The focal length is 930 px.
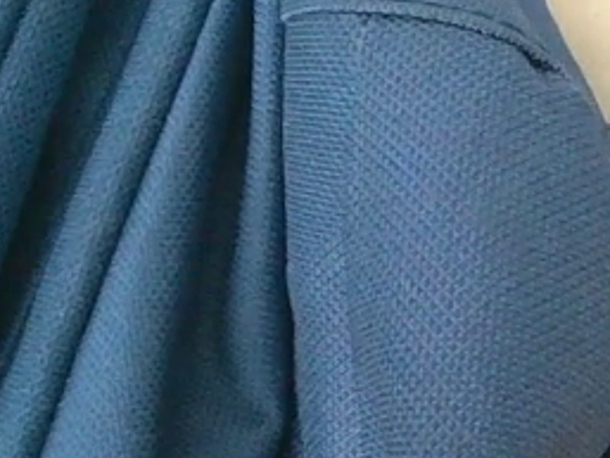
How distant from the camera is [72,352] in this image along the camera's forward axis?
123mm

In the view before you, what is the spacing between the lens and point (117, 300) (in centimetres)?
11.9

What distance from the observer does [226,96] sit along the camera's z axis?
0.124 metres

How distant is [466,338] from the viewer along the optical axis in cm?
8.1

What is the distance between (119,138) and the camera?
12.9 cm

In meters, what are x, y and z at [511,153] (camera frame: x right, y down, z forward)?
(0.020, -0.007, 0.087)

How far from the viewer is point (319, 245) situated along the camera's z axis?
10.7 centimetres

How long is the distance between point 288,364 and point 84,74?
51mm

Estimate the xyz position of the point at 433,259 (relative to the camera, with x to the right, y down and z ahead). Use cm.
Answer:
(1.2, 0.3, 8.5)

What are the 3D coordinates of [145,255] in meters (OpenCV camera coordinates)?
(-0.019, 0.004, 0.119)

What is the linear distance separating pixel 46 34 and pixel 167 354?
0.160ft

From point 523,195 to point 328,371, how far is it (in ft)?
0.116

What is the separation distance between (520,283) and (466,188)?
1.0cm

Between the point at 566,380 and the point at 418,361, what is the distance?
14 mm

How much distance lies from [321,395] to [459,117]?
0.040 m

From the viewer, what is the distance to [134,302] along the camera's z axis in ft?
0.387

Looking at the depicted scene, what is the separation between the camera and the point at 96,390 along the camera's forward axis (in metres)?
0.116

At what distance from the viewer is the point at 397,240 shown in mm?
88
